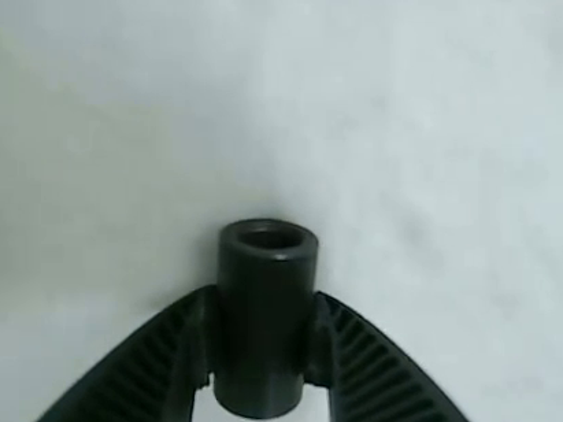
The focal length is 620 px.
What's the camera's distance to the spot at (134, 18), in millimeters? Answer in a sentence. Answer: The depth of the spot at (134, 18) is 123 mm.
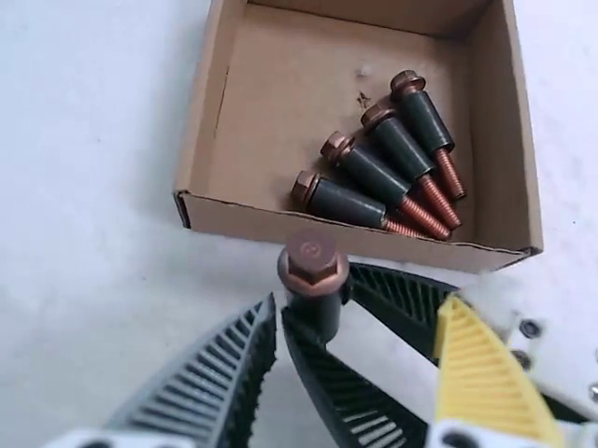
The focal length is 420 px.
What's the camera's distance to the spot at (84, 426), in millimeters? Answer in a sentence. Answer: The depth of the spot at (84, 426) is 162 mm.
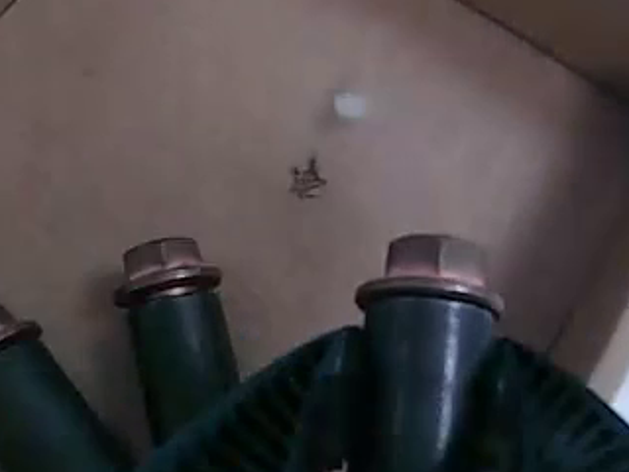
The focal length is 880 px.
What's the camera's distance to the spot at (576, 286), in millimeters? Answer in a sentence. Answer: The depth of the spot at (576, 286) is 203 mm.
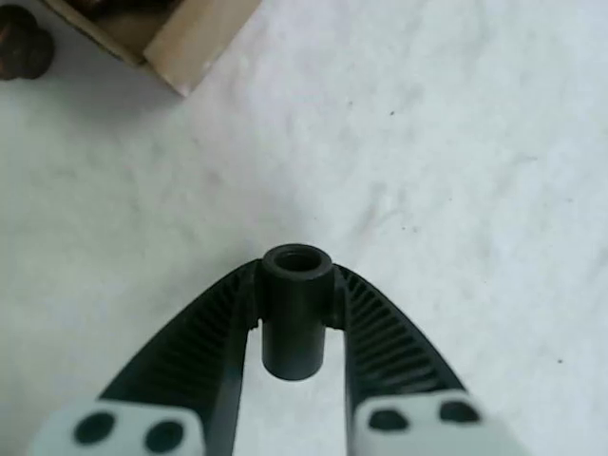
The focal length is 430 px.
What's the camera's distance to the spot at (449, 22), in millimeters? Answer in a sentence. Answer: The depth of the spot at (449, 22) is 151 mm.
